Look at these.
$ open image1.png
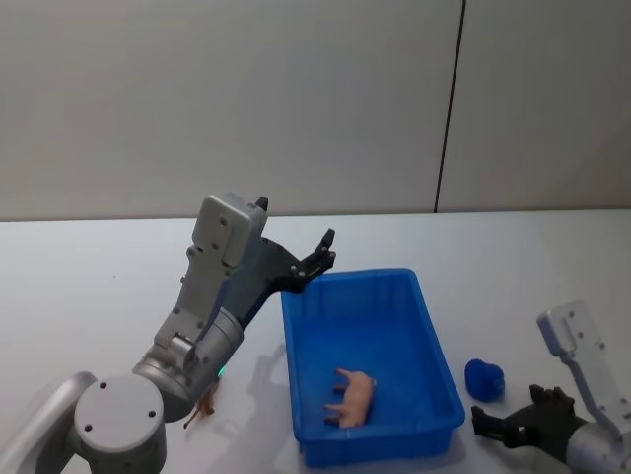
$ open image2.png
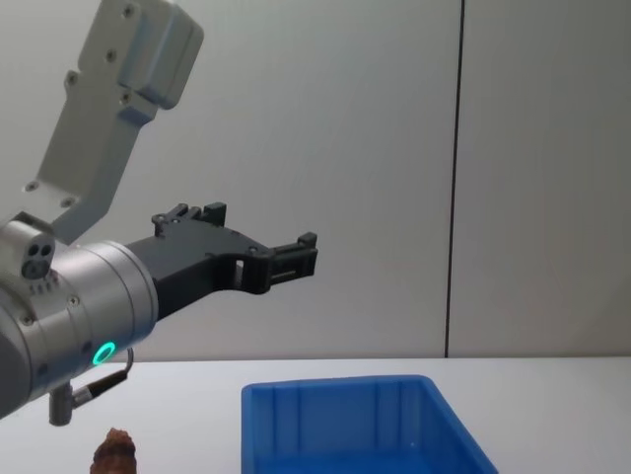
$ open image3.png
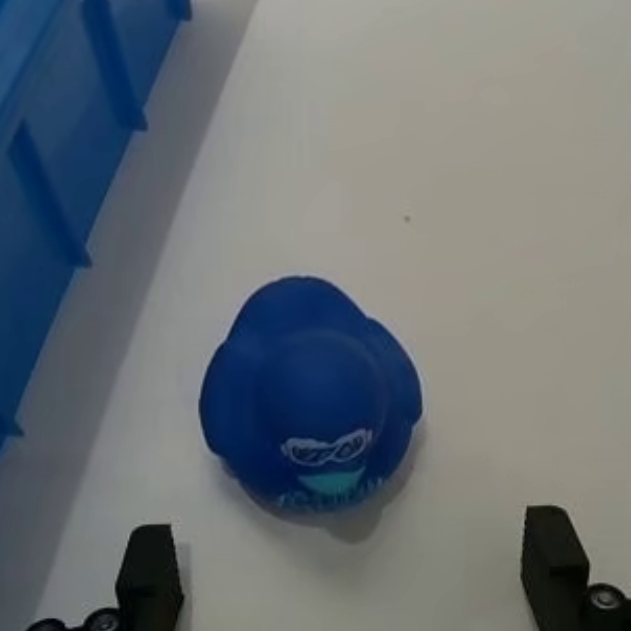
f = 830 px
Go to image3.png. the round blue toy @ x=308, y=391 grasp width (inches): 1.8
